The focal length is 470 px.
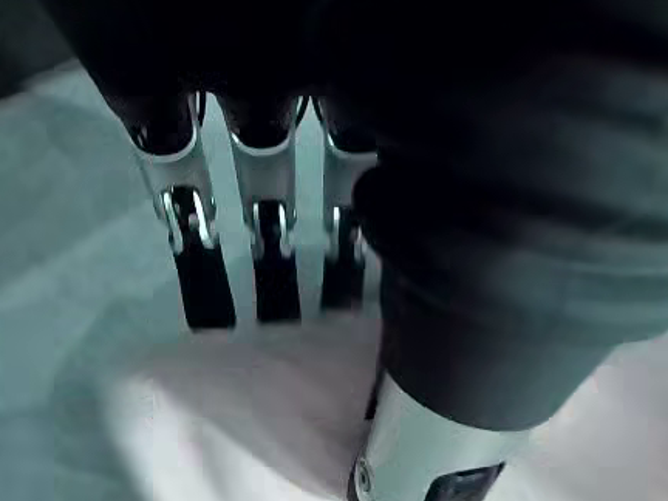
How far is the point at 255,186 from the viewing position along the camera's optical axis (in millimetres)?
135

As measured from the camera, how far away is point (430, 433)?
3.11 inches

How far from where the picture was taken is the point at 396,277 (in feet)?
0.22

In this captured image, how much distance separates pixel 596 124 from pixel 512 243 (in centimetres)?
1.6

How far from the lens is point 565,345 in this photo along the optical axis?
0.06 metres

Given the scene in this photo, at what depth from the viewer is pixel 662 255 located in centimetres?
6.0

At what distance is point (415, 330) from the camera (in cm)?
6.9

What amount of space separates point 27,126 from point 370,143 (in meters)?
0.20

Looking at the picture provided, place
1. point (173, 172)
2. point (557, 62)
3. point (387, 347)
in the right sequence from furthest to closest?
point (173, 172) > point (387, 347) > point (557, 62)

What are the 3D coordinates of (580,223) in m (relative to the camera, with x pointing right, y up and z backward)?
(0.029, 0.003, -0.053)

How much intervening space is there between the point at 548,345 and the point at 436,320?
0.01 metres

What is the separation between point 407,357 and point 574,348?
26 millimetres

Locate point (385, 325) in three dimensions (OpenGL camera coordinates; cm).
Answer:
(0.9, -1.3, -7.8)

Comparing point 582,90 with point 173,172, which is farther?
point 173,172

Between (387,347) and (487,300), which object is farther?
(387,347)

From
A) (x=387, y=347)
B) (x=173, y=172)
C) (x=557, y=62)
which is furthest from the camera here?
(x=173, y=172)

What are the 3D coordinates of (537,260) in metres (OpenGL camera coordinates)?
(0.024, -0.001, -0.054)

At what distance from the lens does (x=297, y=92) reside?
0.281 ft

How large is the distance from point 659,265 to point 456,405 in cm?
3.6

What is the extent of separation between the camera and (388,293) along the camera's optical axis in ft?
0.24

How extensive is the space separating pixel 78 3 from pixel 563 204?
0.08 meters

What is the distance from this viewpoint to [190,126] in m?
0.12

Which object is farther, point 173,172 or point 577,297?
point 173,172
